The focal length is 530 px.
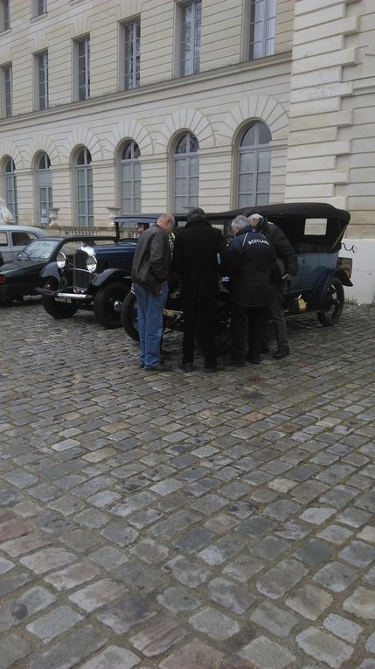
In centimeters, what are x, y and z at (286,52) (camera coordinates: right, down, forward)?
(285, -812, 1528)

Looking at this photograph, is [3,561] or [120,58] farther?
[120,58]

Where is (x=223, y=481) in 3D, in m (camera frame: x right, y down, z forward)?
(0.24, 0.98, 3.54)

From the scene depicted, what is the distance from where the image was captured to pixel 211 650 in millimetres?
2154

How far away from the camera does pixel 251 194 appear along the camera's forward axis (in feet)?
57.1

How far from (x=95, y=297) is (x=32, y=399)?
10.9ft

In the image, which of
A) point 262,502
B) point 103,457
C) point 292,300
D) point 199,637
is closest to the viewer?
point 199,637

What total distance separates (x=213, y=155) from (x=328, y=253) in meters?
10.7

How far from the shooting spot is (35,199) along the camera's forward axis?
26.3 meters

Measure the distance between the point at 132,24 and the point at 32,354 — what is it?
1841 cm

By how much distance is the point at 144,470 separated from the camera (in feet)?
12.1

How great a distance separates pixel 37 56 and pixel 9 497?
27.0 metres

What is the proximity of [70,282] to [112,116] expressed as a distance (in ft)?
47.9

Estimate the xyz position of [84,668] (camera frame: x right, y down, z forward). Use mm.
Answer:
(-402, 1301, 2064)

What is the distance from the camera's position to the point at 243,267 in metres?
6.09

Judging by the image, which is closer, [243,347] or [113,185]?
[243,347]

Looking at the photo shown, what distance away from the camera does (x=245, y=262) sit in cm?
607

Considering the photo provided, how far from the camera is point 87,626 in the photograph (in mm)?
2275

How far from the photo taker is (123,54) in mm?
21016

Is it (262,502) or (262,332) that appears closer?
(262,502)

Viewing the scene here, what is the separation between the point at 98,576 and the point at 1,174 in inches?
1171

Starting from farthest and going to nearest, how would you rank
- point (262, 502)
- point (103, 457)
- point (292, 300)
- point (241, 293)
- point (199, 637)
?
point (292, 300) > point (241, 293) > point (103, 457) > point (262, 502) > point (199, 637)

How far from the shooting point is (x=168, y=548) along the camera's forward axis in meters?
2.83
